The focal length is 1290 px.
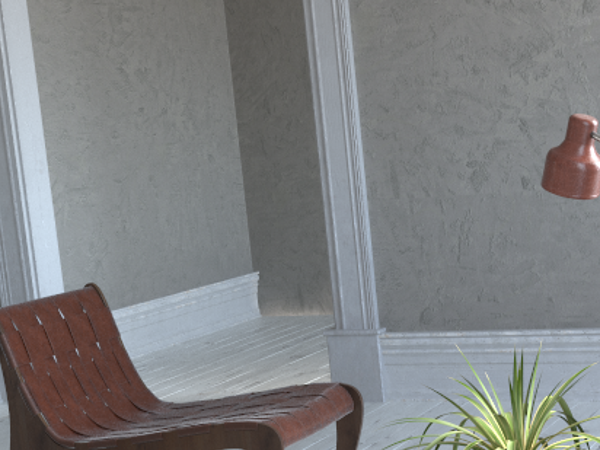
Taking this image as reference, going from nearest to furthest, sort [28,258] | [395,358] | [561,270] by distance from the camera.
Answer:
[561,270]
[395,358]
[28,258]

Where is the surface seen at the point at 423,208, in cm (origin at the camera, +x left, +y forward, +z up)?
(-50, 523, 7)

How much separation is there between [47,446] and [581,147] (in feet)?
7.65

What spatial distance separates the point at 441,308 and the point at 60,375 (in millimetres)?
1799

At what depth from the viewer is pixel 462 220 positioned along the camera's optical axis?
16.9 feet

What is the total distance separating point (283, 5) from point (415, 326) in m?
3.35

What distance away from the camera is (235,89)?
27.3ft

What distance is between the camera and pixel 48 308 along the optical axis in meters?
4.09

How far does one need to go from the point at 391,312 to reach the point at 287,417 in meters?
1.80

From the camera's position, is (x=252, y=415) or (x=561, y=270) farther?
(x=561, y=270)

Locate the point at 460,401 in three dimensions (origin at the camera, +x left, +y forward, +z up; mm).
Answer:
(-654, 5207, -719)

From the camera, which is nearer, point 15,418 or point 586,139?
point 586,139

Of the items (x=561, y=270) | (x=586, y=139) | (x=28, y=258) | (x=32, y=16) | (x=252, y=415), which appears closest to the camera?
(x=586, y=139)

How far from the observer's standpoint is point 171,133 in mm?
7724

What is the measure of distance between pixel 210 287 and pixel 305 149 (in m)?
1.05

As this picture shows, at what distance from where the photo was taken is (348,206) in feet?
17.6

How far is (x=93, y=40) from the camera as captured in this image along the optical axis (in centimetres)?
716

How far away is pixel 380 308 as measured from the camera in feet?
17.6

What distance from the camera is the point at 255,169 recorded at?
27.3ft

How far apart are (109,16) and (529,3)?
9.98 ft

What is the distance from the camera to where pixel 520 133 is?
16.4 feet

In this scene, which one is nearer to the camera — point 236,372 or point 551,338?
point 551,338

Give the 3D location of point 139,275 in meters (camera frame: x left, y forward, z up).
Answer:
(0.89, 7.37, -0.29)
